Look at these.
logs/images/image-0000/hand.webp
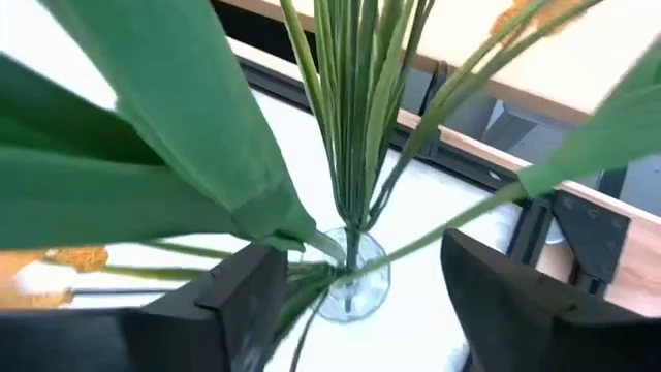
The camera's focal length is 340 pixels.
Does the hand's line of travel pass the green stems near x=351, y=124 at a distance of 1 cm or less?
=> No
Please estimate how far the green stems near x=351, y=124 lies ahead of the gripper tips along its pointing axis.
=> Approx. 3.6 cm
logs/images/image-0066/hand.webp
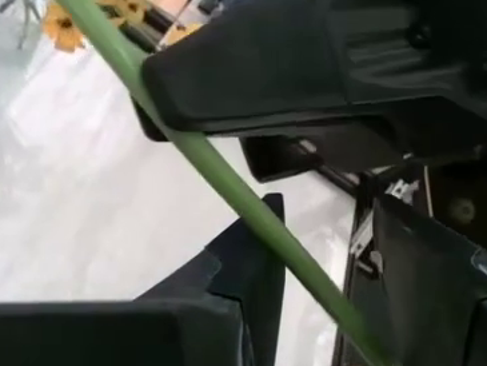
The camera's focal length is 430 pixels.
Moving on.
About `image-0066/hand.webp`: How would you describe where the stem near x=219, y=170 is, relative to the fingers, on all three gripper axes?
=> Left 2.4 cm, up 2.1 cm, back 1.9 cm
